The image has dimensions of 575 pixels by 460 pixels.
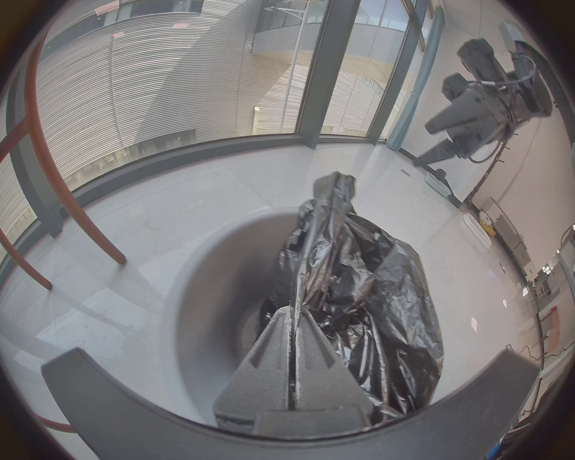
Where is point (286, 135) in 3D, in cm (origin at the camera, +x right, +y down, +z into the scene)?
(0.0, -63.8, 94.9)

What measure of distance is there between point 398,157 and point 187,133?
2472 millimetres

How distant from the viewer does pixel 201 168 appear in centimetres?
59.7

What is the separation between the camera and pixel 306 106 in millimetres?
866

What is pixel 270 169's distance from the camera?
2.267 feet

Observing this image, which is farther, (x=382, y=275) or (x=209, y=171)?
(x=209, y=171)

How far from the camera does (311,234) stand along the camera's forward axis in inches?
4.49

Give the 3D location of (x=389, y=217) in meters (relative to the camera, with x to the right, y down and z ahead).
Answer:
(0.485, -0.062, 0.653)

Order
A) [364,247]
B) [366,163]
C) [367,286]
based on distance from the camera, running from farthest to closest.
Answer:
[366,163]
[364,247]
[367,286]

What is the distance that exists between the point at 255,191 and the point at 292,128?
0.73 meters

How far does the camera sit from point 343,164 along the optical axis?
0.95m

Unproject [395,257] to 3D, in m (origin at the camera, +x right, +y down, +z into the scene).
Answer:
(0.094, 0.024, 0.118)

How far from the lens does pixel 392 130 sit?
2.04 m

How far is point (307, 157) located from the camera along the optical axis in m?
0.88

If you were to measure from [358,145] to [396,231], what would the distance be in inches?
52.57

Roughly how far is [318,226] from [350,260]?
4.0cm

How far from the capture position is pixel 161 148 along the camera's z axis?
52.1 centimetres

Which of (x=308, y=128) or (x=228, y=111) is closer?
(x=228, y=111)

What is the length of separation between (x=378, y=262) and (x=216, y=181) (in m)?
0.60

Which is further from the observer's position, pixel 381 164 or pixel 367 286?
pixel 381 164

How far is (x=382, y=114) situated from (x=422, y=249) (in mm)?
1998

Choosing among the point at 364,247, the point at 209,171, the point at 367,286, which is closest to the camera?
the point at 367,286

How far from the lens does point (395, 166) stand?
137.7 cm
